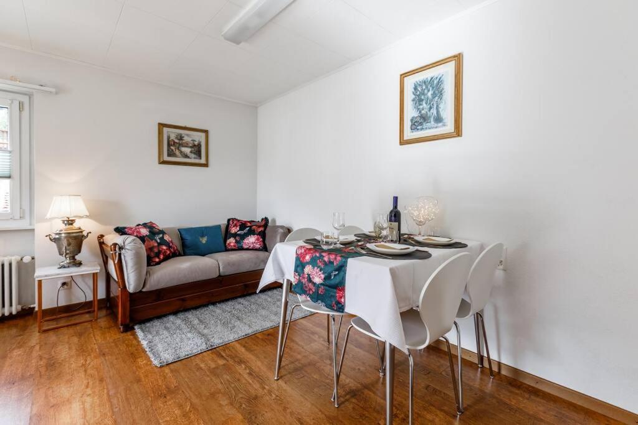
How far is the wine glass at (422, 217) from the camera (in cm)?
232.2
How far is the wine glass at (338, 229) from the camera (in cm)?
188.8
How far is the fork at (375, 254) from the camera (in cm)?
160.4
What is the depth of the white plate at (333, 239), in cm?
198.8
